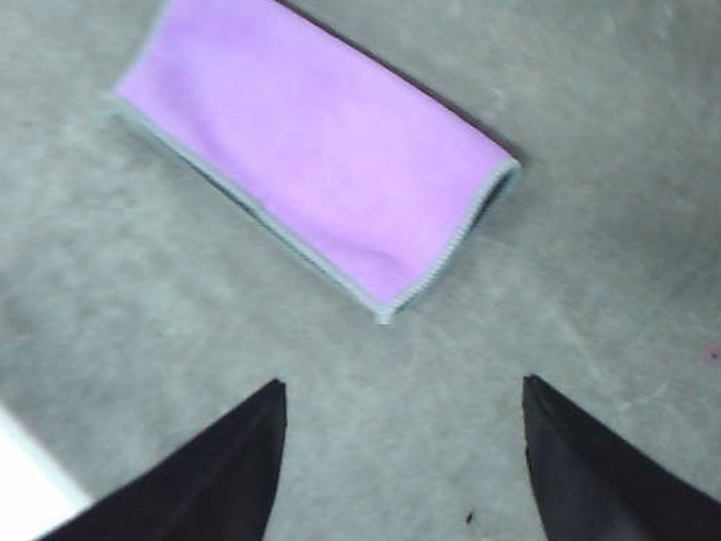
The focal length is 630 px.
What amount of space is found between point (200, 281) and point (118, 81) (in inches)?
6.04

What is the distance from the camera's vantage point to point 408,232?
0.324m

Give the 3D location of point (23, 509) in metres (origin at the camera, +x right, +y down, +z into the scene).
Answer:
(-0.204, 0.145, 0.405)

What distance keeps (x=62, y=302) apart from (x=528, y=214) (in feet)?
0.968

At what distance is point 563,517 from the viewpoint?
9.9 cm

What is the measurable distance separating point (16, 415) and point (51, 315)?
0.066 meters

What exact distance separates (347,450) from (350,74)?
0.202m

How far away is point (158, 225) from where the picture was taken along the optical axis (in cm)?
39.7

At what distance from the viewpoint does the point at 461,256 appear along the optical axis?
0.322 meters

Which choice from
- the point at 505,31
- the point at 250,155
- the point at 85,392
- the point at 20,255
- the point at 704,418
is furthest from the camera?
the point at 20,255

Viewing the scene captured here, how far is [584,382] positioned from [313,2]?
26.5 cm

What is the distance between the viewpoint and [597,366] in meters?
0.287

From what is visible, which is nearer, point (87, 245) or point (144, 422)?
point (144, 422)

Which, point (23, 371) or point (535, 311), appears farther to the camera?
point (23, 371)

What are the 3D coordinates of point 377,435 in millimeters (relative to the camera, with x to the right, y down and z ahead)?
(9, 83, 323)

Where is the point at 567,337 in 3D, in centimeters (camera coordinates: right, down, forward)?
(9.8, 3.2, 29.4)

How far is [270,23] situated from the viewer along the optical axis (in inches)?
14.57

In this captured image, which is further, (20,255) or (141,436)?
(20,255)

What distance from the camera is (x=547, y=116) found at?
31.4 centimetres

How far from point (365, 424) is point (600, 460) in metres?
0.245

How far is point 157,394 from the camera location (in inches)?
14.88

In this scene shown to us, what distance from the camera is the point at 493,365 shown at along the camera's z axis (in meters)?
0.306

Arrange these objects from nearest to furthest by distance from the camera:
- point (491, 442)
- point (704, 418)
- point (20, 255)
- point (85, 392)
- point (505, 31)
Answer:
1. point (704, 418)
2. point (491, 442)
3. point (505, 31)
4. point (85, 392)
5. point (20, 255)
